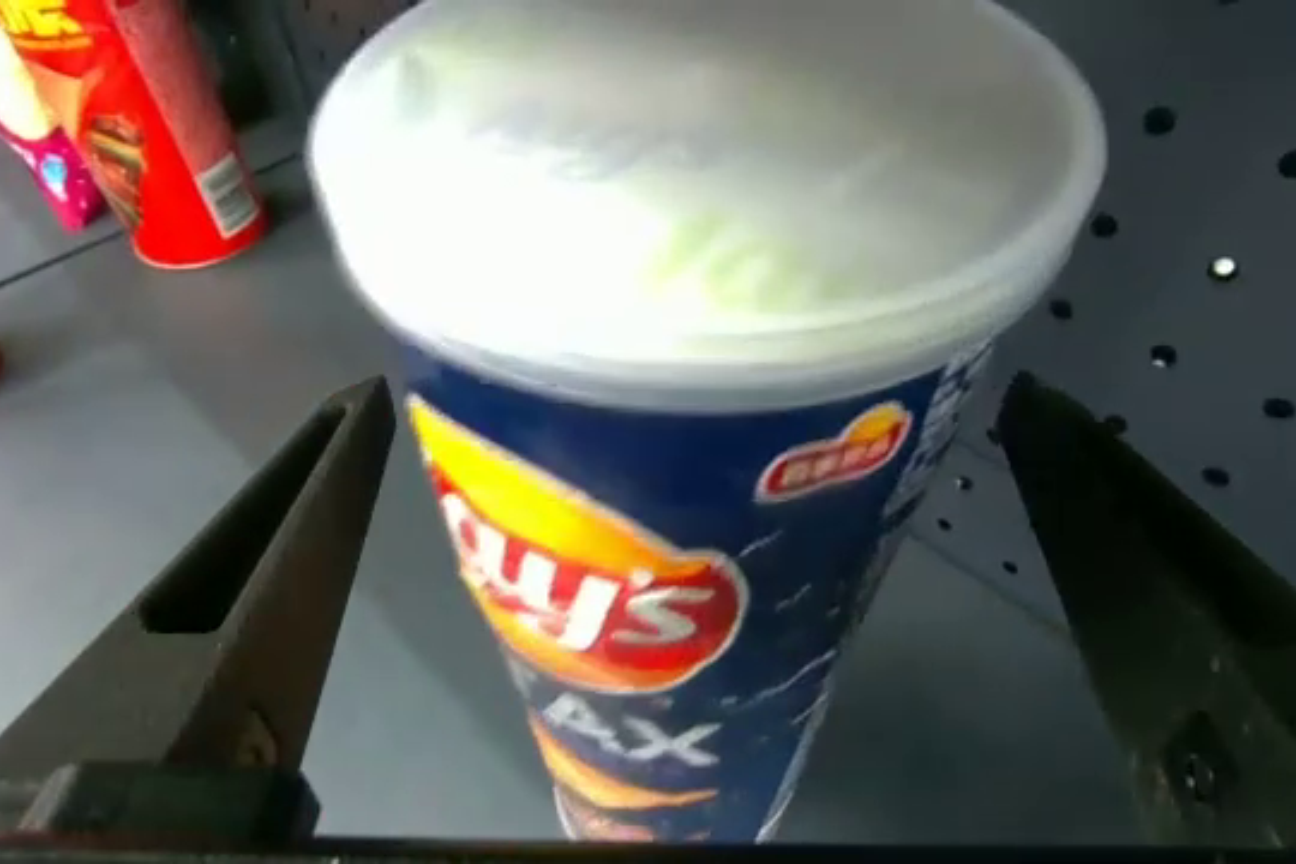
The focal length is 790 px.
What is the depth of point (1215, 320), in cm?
18.8
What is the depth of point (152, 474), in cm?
30.3
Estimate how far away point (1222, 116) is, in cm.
16.7
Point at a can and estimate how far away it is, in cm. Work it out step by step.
Location: (109, 49)
Edge pixels: (79, 148), (206, 75)
Size in pixels = sqrt((206 - 79)^2 + (148 - 75)^2) = 146 px
Physical size: about 6.1 cm
Distance = focal length * physical size / size in pixels = 790 * 6.1 / 146 = 33.0 cm
